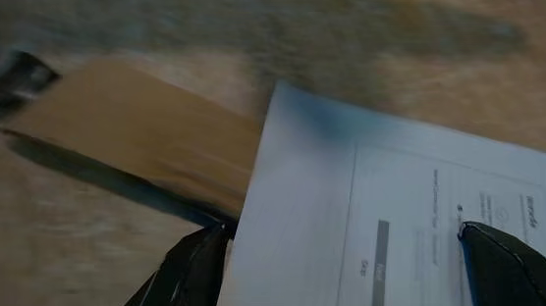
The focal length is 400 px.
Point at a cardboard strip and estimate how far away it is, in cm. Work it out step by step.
Pixel: (129, 136)
Opposite edges: (50, 90), (252, 165)
Size in the image = √((252 − 50)² + (165 − 90)²) = 215 px
Physical size ≈ 6.6 cm
Depth = focal length × physical size / size in the image = 400 × 6.6 / 215 = 12.3 cm
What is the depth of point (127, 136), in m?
0.114
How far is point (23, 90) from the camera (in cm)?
12.3
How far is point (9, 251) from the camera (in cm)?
10.1
